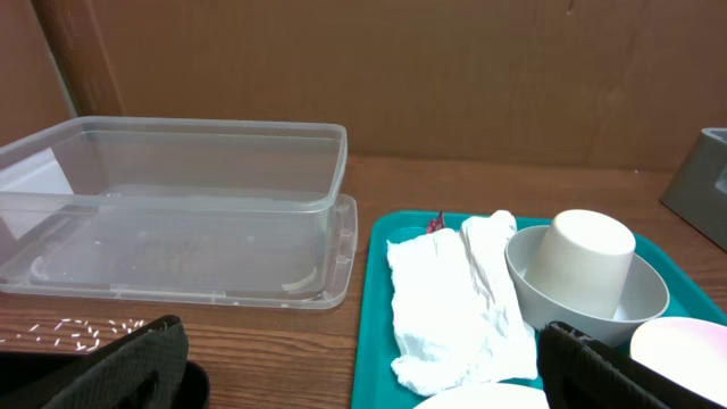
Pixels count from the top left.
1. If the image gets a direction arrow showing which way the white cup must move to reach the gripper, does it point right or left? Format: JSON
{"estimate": "left"}
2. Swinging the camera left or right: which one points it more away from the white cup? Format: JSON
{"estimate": "left"}
